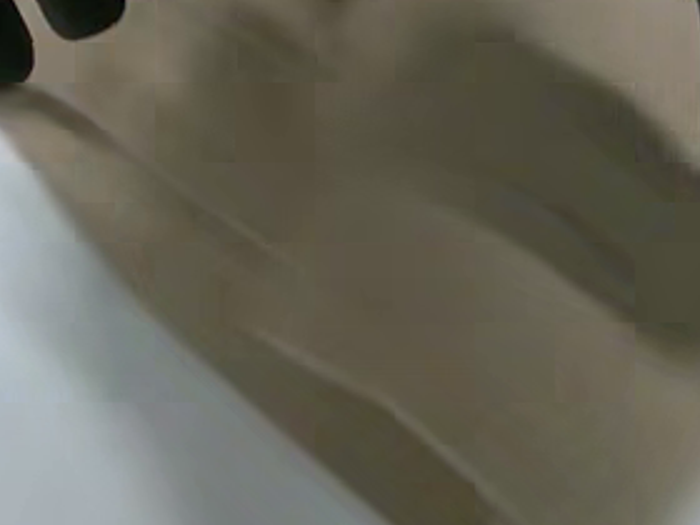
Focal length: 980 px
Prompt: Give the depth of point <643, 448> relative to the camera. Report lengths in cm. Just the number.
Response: 19.4

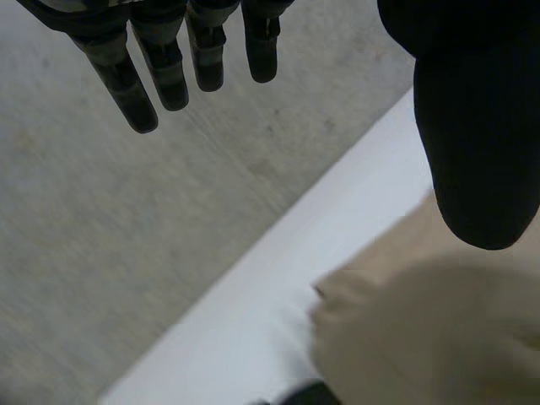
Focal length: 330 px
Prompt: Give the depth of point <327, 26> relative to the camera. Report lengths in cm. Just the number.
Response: 71.8

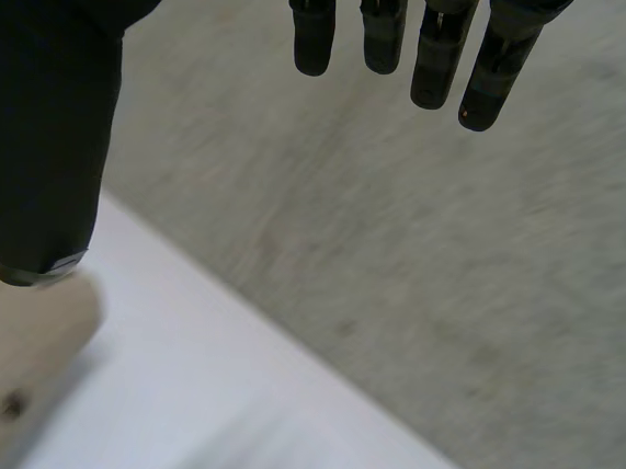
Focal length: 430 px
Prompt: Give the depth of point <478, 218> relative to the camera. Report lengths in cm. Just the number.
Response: 62.5

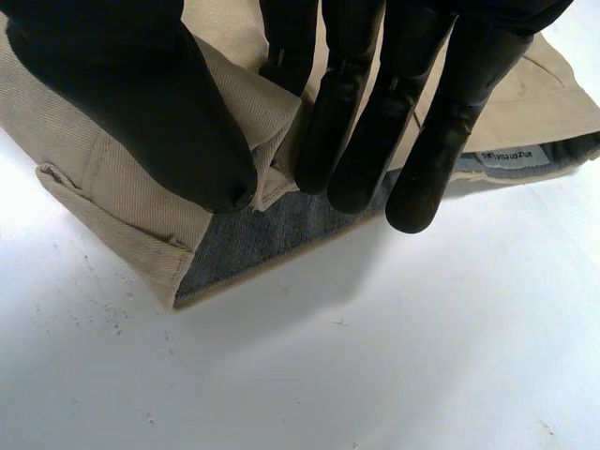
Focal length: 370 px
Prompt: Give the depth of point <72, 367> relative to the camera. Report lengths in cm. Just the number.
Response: 11.4

